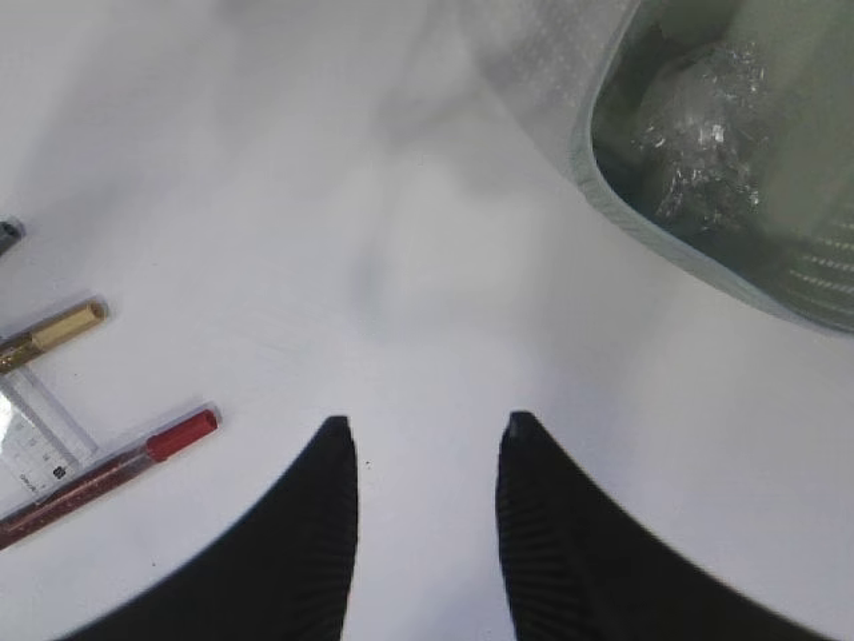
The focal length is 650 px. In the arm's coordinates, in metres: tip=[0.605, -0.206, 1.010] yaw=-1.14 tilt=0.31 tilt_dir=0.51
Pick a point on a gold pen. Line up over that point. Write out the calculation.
Gold pen: at (60, 327)
Where the gripper would land: (425, 295)
Error right in the picture ≈ -0.181 m
Error up in the picture ≈ -0.016 m
Picture right, in the arm's axes = (cos(yaw), sin(yaw)) = (cos(-1.14), sin(-1.14)) = (0.418, -0.909)
Picture up, in the arm's axes = (-sin(yaw), cos(yaw)) = (0.909, 0.418)
Move = error right × picture right + error up × picture up = -0.181 × (0.418, -0.909) + (-0.016) × (0.909, 0.418) = (-0.090, 0.158) m
New position = tip + move = (0.605, -0.206) + (-0.090, 0.158) = (0.515, -0.048) m
Length of the move = √((-0.090)² + 0.158²) = 0.182 m
Lined up before moving (within 0.02 m)? 0.182 ≥ 0.02, so no
